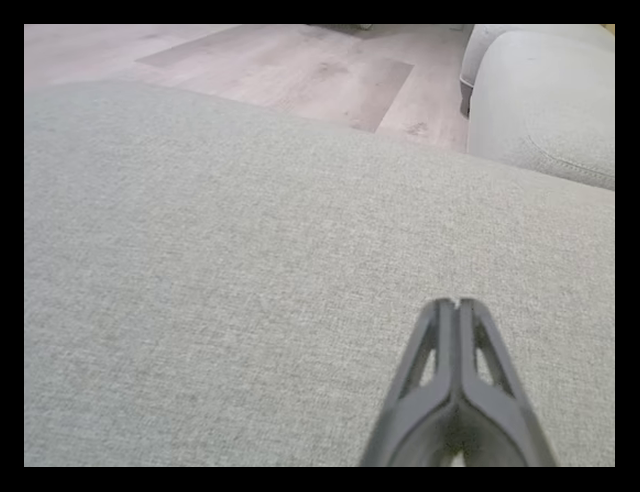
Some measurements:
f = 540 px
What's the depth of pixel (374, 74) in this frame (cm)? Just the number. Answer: 207.8
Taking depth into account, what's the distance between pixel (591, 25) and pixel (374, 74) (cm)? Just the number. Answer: 88.1
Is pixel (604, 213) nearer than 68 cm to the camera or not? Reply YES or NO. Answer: YES
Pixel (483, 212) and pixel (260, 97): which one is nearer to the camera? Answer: pixel (483, 212)
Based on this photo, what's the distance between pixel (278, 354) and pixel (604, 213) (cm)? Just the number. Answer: 27.7
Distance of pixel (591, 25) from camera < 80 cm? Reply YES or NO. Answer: NO
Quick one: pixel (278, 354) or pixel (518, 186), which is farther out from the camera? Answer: pixel (518, 186)
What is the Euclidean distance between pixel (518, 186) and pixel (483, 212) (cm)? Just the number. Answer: 7.3
